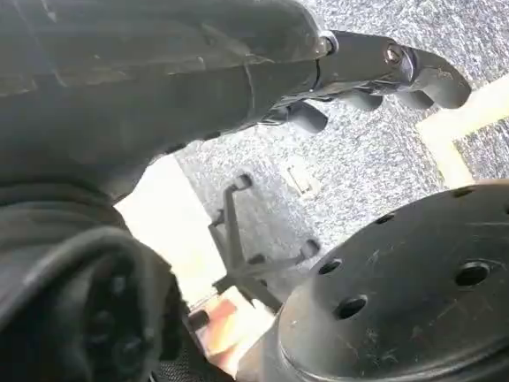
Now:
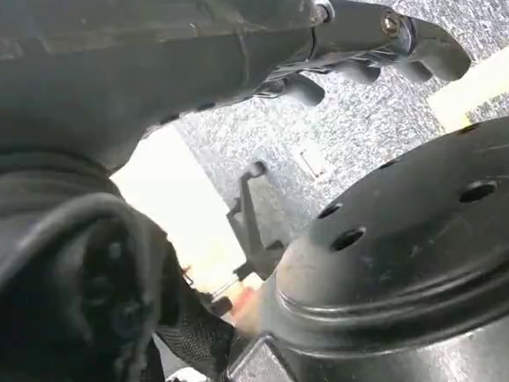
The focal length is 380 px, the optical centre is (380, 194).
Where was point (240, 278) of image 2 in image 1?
[219, 292]
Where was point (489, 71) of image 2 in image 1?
[477, 102]
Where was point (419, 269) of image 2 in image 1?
[419, 351]
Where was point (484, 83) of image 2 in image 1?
[472, 114]
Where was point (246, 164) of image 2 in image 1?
[231, 176]
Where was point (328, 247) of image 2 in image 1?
[331, 312]
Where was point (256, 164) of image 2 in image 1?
[242, 177]
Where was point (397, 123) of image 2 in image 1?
[385, 146]
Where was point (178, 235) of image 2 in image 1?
[158, 244]
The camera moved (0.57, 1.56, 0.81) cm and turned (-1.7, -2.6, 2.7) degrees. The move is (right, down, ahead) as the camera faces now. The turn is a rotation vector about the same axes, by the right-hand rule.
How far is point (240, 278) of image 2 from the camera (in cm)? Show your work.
In image 1: (219, 292)
Lens distortion: small
Without the rotation = (219, 292) rotated by (1.7, 2.6, -2.7) degrees = (244, 285)
Parallax in y = 285 − 278 = 7 px, too small to triangulate
Depth by eye ≈ 80.2 cm
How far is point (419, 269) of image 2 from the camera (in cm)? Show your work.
In image 1: (419, 351)
Lens distortion: small
Without the rotation = (419, 351) rotated by (1.7, 2.6, -2.7) degrees = (443, 336)
Parallax in y = 336 − 269 = 67 px
Pixels from centre = 336 − 194 = 142 px
Depth = (focal length × move down − pixels from centre × move ahead) ÷ parallax = (380 × 1.56 − 142 × 0.81) ÷ 67 = (592.8 − 115.02) ÷ 67 = 477.78 ÷ 67 = 7.1 cm
